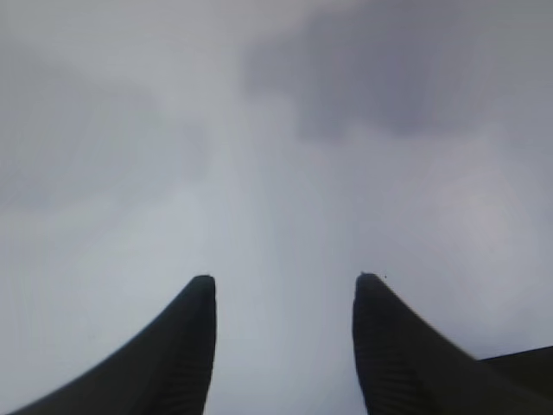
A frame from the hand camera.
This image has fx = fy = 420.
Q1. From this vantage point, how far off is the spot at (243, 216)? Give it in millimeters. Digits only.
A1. 233

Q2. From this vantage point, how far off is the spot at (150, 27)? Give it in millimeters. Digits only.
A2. 213

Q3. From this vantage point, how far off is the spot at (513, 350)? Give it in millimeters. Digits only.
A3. 253

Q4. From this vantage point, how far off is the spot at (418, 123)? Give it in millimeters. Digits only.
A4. 225

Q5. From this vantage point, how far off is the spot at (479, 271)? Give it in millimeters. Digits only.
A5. 242

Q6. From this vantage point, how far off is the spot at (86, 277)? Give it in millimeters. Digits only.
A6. 237

